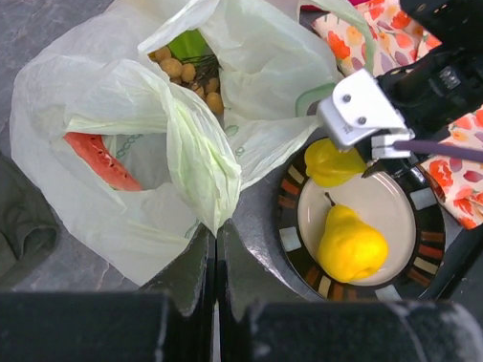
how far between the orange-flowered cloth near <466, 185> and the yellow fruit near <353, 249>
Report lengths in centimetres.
21.1
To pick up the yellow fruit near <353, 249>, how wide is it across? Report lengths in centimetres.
6.8
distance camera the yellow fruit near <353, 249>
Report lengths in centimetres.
39.5
